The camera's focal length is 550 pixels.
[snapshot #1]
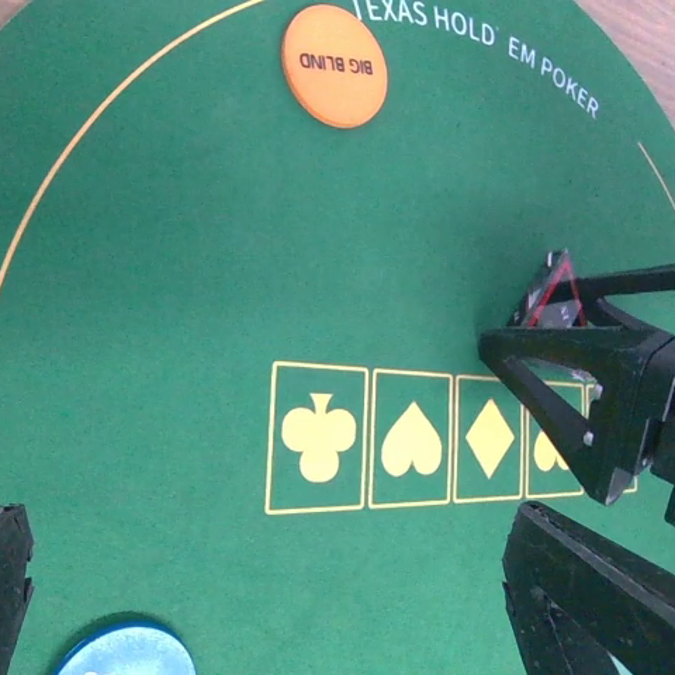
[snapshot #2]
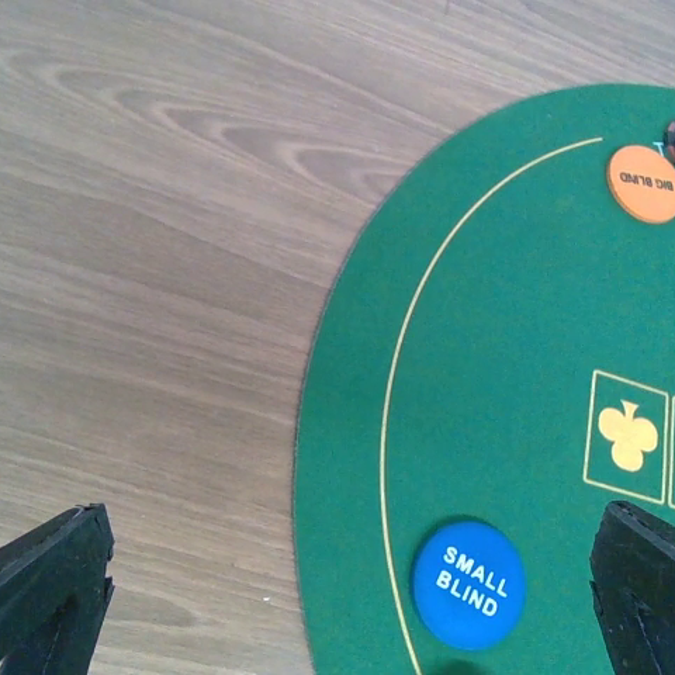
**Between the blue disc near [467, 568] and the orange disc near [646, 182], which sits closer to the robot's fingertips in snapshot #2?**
the blue disc

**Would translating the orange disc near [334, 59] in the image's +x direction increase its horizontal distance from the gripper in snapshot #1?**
yep

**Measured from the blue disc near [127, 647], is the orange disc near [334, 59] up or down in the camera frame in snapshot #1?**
up

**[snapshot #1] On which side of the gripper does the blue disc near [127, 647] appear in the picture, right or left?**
left

